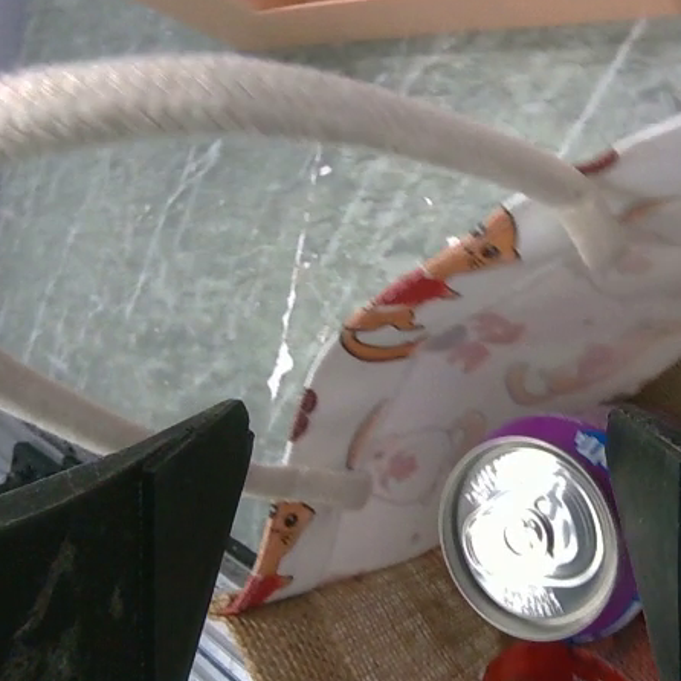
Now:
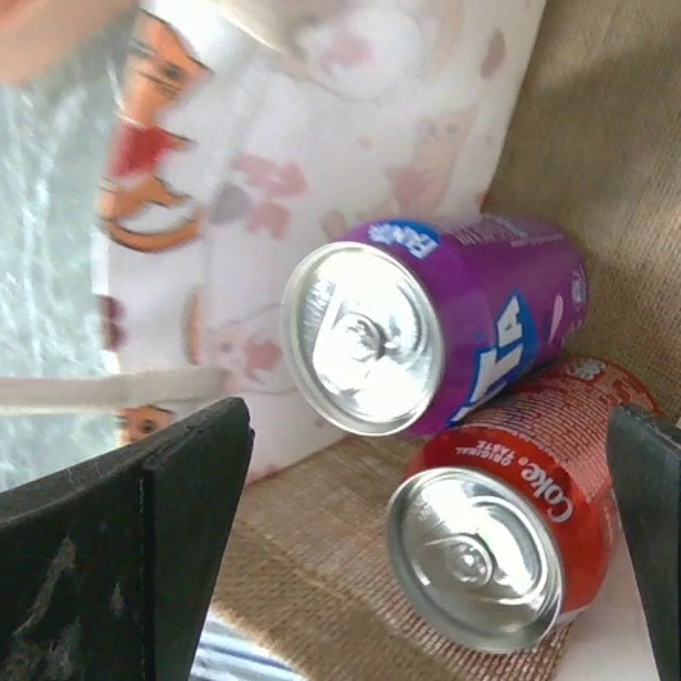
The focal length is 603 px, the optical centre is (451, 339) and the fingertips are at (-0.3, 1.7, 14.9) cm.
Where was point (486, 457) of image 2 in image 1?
out of view
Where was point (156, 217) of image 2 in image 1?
[386, 335]
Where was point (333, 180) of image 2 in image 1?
[541, 341]
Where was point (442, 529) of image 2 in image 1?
out of view
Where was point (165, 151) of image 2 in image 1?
[434, 298]
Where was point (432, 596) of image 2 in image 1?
out of view
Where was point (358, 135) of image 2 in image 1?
[586, 316]
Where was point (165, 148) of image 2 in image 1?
[436, 296]
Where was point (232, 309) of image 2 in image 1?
[400, 423]
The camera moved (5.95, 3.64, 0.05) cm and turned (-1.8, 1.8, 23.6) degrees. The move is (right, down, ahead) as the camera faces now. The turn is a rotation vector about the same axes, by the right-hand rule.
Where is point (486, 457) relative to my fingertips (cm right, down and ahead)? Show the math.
Match in image 1: out of view, so can't triangulate
Depth by eye ≈ 16.0 cm
Right of the camera = (x - centre x) × depth / focal length = (486 - 451) × 16.0 / 603 = 0.9 cm
Down from the camera = (y - centre y) × depth / focal length = (457 - 339) × 16.0 / 603 = 3.1 cm
From the fingertips = (right, down, depth) - fingertips = (0.9, 3.1, 16.0) - (-0.3, 1.7, 14.9) = (1.2, 1.4, 1.1) cm
Would closing now pinch that exact spot? maybe
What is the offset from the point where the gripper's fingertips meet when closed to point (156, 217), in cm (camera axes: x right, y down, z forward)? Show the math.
Match in image 1: (386, 335)
Lens distortion: small
With the camera's turn undone = (386, 335) rotated by (1.8, -1.8, -23.6) degrees = (367, 347)
Shift in x = 367 - 156 = 211 px
Pixels from centre = 367 - 451 = -84 px
Depth = (focal length × move right - pixels from centre × move ahead) / shift = (603 × 5.95 - (-84) × 0.05) / 211 = (3587.85 - (-4.2)) / 211 = 3592.05 / 211 = 17.0 cm
Right of the camera = (x - centre x) × depth / focal length = (156 - 451) × 17.0 / 603 = -8.3 cm
Down from the camera = (y - centre y) × depth / focal length = (217 - 339) × 17.0 / 603 = -3.4 cm
From the fingertips = (right, down, depth) - fingertips = (-8.3, -3.4, 17.0) - (-0.3, 1.7, 14.9) = (-8.0, -5.1, 2.1) cm
Would closing now pinch that exact spot? no
